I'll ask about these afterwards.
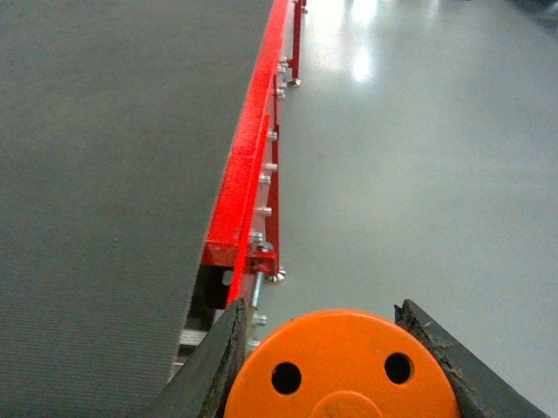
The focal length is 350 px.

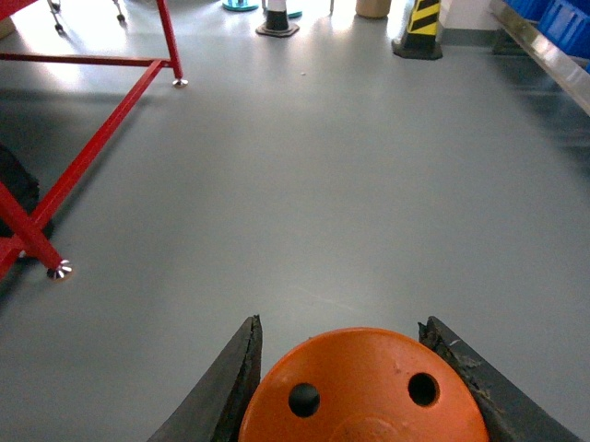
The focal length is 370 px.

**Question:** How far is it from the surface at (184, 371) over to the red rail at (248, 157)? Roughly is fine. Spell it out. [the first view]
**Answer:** fourteen inches

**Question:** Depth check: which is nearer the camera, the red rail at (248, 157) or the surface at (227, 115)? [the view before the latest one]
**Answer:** the red rail at (248, 157)

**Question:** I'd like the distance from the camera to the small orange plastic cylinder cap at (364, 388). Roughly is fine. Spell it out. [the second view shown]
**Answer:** three inches

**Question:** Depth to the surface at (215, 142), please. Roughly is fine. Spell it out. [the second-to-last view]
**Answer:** seventeen inches

